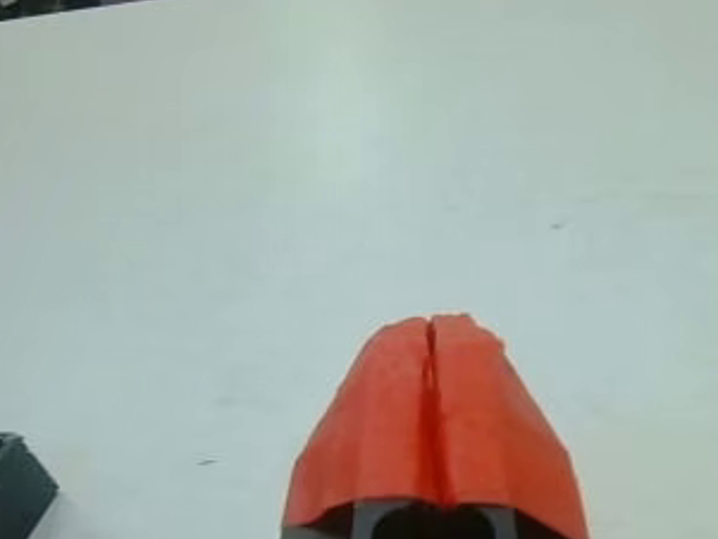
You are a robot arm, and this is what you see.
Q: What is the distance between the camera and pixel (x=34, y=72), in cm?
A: 54
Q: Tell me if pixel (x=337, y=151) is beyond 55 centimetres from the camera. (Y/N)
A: N
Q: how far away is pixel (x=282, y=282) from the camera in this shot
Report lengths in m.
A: 0.24
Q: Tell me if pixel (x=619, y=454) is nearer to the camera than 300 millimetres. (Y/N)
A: Y
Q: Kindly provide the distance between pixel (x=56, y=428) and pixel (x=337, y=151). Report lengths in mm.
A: 171
